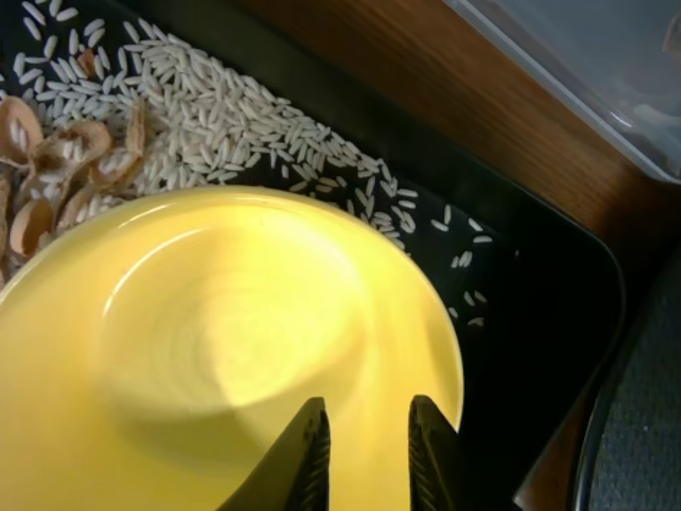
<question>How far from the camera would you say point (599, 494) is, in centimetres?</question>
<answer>19.4 cm.</answer>
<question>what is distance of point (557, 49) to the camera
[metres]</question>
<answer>0.146 m.</answer>
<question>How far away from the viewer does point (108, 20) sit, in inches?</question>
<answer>5.6 in.</answer>
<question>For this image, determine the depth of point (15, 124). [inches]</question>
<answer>5.6 in.</answer>
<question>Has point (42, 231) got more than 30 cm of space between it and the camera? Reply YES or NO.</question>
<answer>NO.</answer>
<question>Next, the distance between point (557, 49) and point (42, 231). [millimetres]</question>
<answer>169 mm.</answer>
